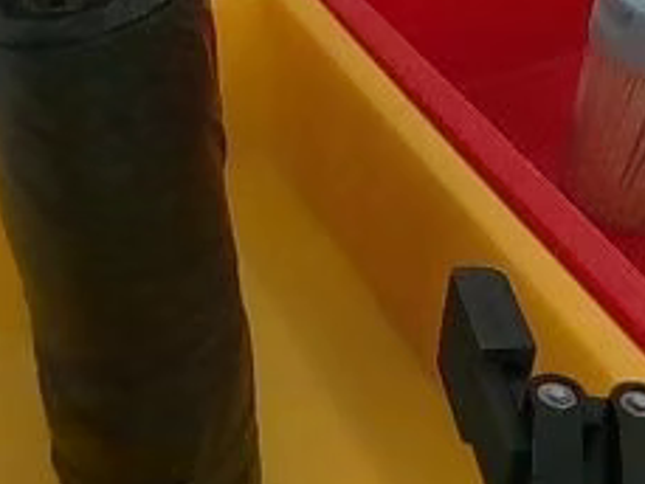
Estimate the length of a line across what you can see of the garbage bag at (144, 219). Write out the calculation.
Actual span ≈ 4.5 cm
Edge pixels: (11, 236), (226, 209)
Apparent span = √((226 − 11)² + (236 − 209)²) = 217 px
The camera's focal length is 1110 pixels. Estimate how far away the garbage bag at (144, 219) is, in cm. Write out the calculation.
Depth = focal length × actual span ÷ apparent span = 1110 × 4.5 ÷ 217 = 23.0 cm
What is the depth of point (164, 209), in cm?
21.9
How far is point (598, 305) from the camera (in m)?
0.263
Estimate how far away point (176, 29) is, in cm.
20.1
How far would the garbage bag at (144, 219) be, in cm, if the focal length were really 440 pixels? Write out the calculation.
Depth = focal length × actual span ÷ apparent span = 440 × 4.5 ÷ 217 = 9.1 cm
